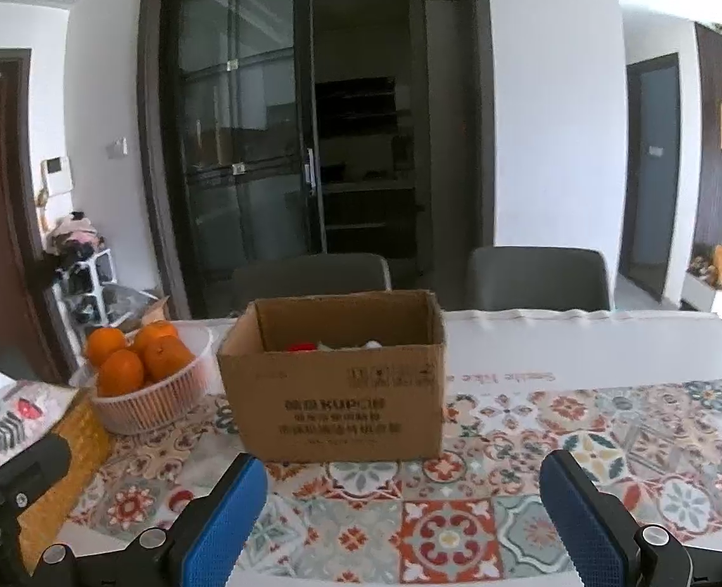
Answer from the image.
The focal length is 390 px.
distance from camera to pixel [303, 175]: 1.637 m
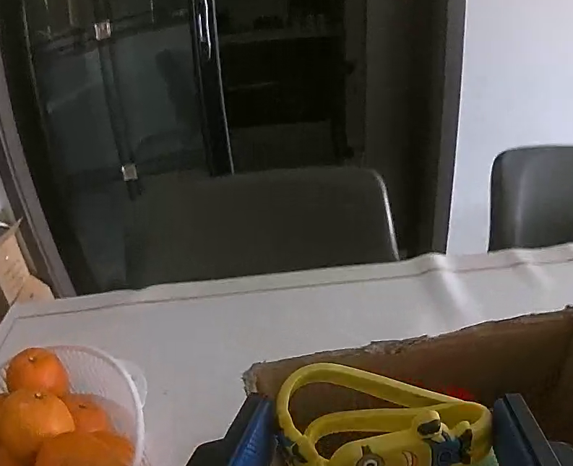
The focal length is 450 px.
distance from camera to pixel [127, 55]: 1.298 m
